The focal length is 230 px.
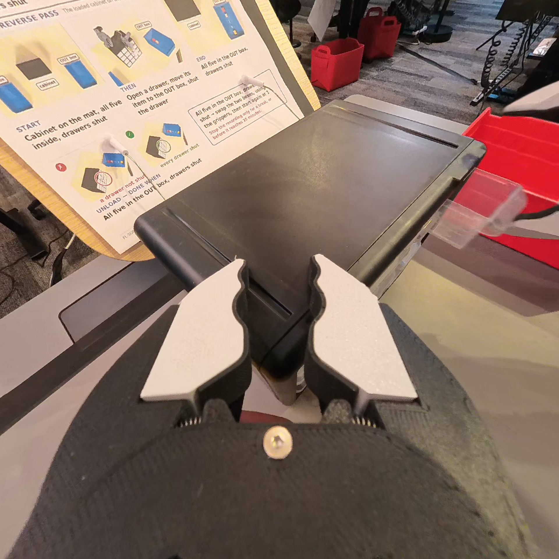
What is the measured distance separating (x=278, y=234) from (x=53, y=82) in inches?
8.88

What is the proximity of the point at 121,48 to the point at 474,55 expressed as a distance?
13.263 feet

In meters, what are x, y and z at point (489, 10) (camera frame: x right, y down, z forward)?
(3.100, -3.978, 3.466)

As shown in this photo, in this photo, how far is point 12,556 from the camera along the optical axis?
1.54 inches

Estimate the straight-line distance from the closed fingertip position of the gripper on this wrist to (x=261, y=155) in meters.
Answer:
0.122

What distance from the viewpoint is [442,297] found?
0.359 meters

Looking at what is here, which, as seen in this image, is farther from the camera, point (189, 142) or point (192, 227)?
point (189, 142)

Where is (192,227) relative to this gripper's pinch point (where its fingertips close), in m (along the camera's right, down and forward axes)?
(-0.063, -0.027, 0.025)

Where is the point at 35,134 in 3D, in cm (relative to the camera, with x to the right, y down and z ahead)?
(-19.2, -11.4, 18.5)

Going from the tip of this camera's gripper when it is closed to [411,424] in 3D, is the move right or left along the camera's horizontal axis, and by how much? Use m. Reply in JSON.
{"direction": "right", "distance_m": 0.031}

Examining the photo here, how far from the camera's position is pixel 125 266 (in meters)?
0.427

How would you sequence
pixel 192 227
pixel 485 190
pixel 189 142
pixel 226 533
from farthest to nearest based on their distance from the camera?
1. pixel 189 142
2. pixel 485 190
3. pixel 192 227
4. pixel 226 533

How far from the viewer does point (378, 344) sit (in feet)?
0.247

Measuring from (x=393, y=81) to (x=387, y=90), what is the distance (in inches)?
8.75

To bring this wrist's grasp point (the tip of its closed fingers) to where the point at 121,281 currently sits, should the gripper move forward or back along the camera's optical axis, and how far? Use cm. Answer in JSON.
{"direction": "forward", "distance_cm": 26.7}

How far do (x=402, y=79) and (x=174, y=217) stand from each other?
3.253 metres

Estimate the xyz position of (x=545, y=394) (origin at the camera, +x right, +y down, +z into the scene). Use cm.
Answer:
(32.4, 14.0, 28.6)

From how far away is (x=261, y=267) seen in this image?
146 millimetres

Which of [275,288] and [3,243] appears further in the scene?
[3,243]

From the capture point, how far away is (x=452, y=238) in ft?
0.681

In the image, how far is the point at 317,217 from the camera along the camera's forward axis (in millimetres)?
165

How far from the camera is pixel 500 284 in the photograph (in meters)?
0.366

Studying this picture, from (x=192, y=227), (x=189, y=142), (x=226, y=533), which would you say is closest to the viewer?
(x=226, y=533)

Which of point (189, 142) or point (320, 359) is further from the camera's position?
point (189, 142)

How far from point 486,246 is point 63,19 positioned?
1.955 ft

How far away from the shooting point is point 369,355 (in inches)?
2.84
